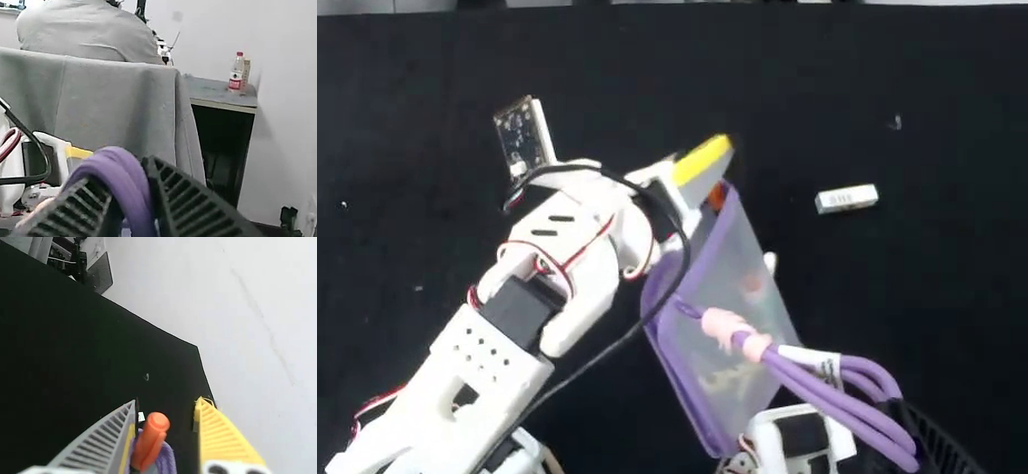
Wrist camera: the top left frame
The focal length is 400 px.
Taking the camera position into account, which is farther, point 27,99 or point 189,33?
point 189,33

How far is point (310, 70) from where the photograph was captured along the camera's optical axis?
1.775 m

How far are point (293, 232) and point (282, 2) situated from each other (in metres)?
1.022

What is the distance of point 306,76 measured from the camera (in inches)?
70.23

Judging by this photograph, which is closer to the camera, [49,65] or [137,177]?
[137,177]

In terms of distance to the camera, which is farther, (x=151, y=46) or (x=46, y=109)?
(x=151, y=46)

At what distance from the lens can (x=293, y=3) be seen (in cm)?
176.5

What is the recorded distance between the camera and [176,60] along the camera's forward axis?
2.170 meters

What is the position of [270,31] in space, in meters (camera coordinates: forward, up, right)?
(1.830, 0.410, 0.523)

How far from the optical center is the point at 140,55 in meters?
1.111

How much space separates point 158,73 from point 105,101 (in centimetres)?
13.7

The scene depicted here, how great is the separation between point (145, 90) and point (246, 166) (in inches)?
46.34

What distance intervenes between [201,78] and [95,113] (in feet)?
4.433

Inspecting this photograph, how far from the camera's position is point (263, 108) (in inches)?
73.94

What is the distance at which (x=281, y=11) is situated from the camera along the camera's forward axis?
179.0 centimetres

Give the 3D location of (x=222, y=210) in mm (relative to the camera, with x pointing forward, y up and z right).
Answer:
(102, -23, 16)

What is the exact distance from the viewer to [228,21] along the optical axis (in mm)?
2031

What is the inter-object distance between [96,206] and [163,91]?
0.797 metres

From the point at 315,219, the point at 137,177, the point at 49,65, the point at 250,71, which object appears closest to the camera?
the point at 137,177

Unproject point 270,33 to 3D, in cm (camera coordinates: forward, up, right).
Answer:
(182.2, 39.6, 52.4)

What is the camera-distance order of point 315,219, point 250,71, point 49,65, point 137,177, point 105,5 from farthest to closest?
1. point 250,71
2. point 315,219
3. point 105,5
4. point 49,65
5. point 137,177

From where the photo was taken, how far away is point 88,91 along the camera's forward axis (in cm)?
85.0

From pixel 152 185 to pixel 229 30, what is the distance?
2.015 metres
